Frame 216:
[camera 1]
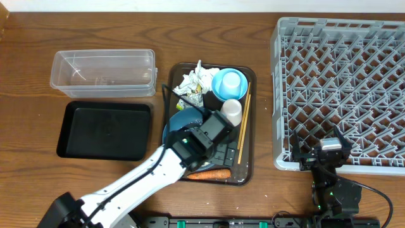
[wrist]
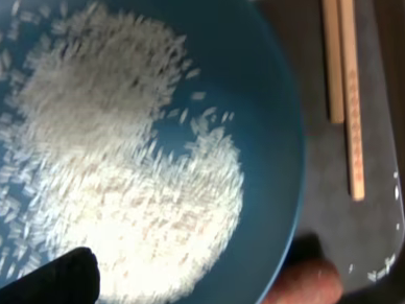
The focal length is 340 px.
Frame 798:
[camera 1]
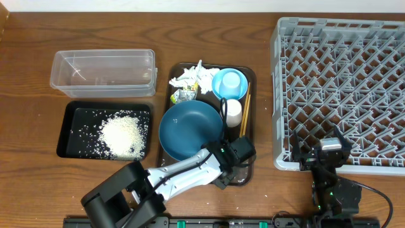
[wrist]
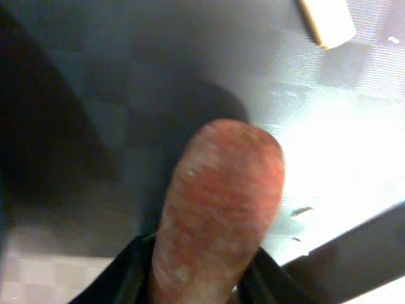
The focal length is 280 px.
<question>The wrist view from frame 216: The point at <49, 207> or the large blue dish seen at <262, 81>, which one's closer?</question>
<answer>the large blue dish seen at <262, 81></answer>
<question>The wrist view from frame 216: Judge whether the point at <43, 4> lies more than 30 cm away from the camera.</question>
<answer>no</answer>
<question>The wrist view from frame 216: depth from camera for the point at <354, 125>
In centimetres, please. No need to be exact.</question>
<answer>18 cm</answer>
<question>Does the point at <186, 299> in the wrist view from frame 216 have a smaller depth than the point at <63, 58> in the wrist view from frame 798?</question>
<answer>no</answer>
